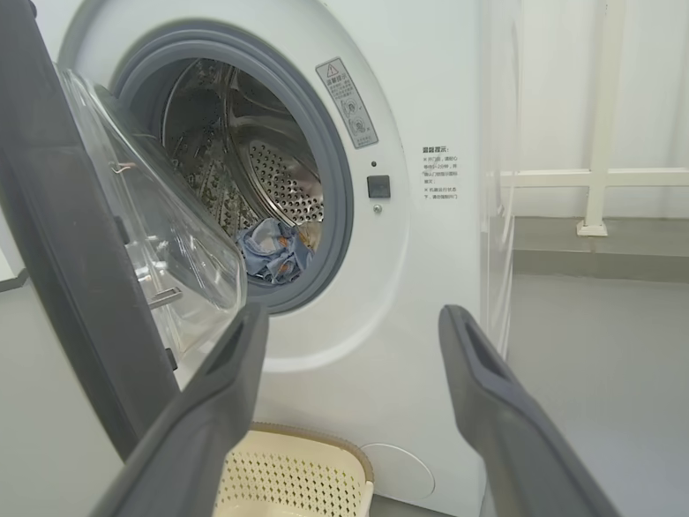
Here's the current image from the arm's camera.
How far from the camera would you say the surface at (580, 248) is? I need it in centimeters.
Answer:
116.8 cm
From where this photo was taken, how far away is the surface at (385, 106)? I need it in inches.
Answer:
15.5 in
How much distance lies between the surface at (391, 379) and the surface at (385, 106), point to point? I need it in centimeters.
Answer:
30.0 cm
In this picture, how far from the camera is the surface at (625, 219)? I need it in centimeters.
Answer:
129.2 cm
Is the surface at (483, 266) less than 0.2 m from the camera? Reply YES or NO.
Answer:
NO
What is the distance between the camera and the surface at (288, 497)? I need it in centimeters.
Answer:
62.4 cm
